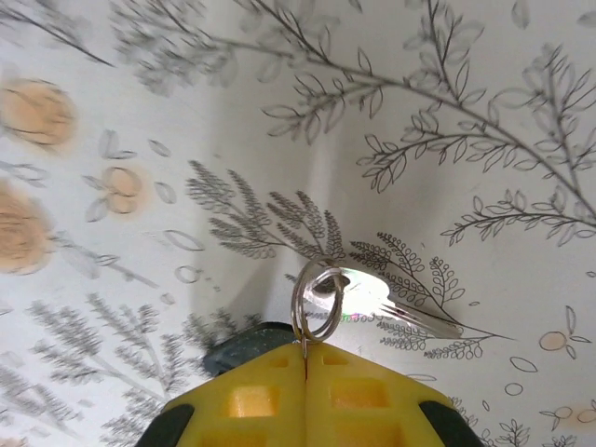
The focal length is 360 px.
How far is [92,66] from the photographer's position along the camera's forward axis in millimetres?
86

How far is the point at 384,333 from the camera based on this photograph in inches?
4.59

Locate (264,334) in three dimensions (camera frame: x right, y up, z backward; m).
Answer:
(-0.011, -0.035, -0.115)

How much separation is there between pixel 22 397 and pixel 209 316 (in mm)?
82

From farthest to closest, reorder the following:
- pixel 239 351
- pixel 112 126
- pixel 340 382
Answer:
pixel 239 351 > pixel 112 126 > pixel 340 382

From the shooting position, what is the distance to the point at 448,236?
0.102 metres

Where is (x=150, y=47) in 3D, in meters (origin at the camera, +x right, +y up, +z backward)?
(-0.035, 0.041, -0.085)

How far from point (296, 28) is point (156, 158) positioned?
0.156ft

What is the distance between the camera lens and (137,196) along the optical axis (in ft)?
0.326

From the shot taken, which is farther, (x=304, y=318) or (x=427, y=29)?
(x=304, y=318)

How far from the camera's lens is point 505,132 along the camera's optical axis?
0.296ft

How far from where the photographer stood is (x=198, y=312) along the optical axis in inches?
4.52

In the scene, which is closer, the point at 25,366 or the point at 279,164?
the point at 279,164

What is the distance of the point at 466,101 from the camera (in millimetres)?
88

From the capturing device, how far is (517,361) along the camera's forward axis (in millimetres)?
120

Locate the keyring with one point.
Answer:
[296, 307]

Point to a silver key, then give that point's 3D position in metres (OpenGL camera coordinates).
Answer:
(396, 315), at (0.030, -0.029, -0.113)

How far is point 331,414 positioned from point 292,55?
0.247 feet

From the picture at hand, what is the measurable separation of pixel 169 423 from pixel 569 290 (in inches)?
4.51
